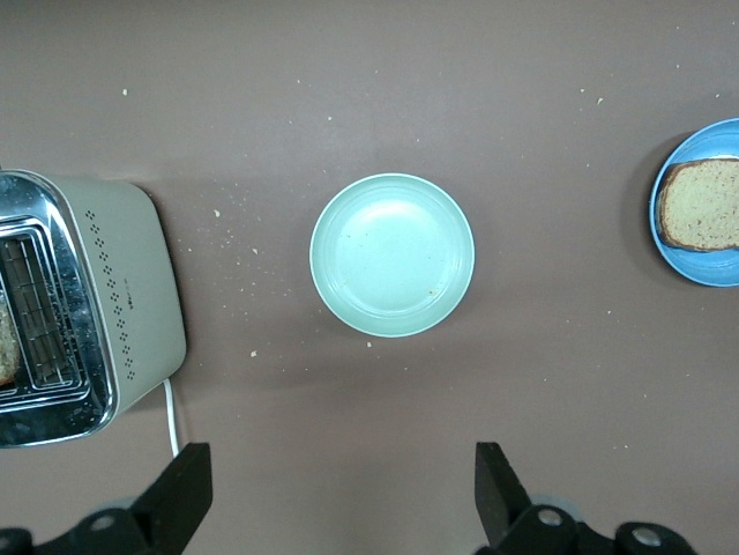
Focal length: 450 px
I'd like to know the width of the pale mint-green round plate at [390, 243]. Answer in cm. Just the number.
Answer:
19.8
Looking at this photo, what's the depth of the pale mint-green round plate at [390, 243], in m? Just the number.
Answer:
0.556
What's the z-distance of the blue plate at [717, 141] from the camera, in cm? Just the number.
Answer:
53.1
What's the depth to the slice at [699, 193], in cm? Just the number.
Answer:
52.8
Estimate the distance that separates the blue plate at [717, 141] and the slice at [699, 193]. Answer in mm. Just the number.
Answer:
68
